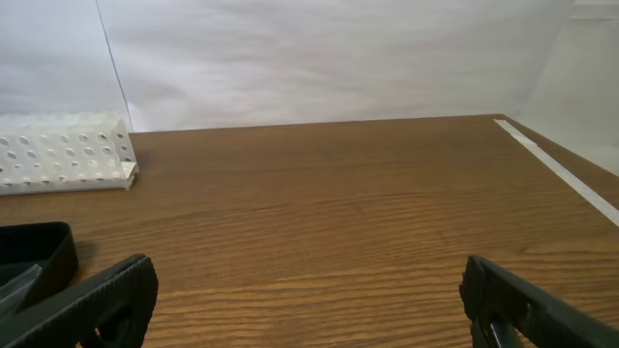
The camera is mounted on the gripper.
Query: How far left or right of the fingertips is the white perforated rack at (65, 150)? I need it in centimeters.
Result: Roughly 33.1 centimeters to the left.
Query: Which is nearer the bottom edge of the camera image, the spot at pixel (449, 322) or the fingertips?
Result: The spot at pixel (449, 322) is nearer the bottom of the camera image than the fingertips.
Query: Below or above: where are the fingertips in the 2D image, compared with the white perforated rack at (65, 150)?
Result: In the 2D image, the fingertips are below the white perforated rack at (65, 150).
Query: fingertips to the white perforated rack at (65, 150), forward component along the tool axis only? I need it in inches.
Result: About 10.5 inches along the axis.
